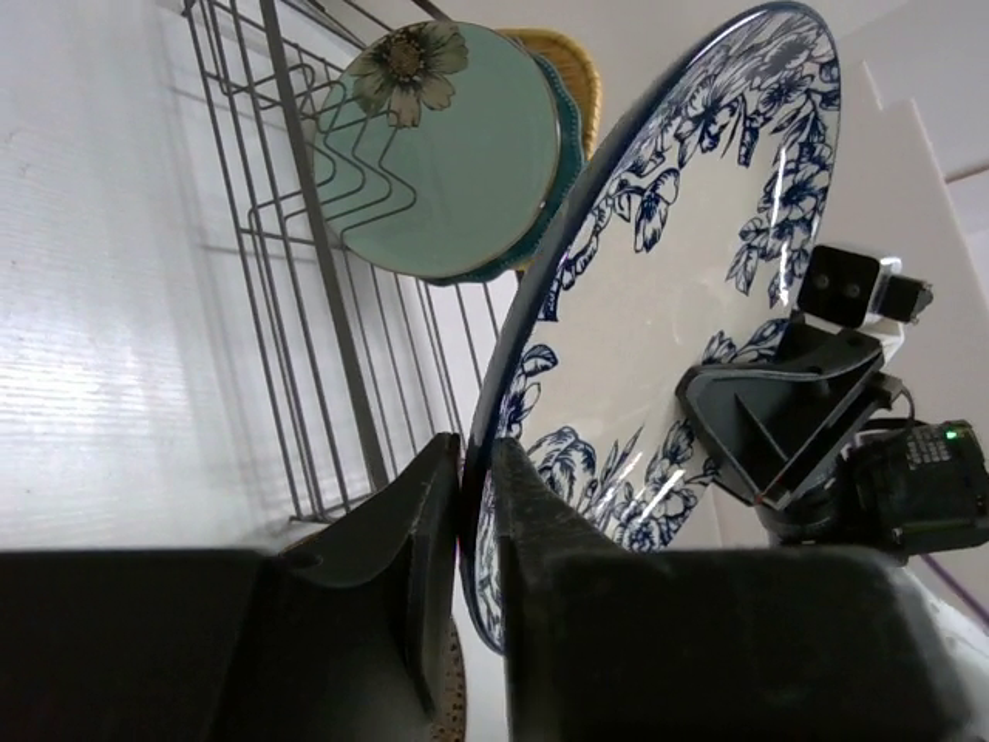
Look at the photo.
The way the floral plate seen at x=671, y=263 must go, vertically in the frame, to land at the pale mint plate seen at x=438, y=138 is up.
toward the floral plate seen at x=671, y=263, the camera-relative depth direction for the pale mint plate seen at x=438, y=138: closer
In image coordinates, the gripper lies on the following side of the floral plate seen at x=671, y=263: left.
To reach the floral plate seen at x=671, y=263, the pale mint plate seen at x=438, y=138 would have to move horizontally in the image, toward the right.
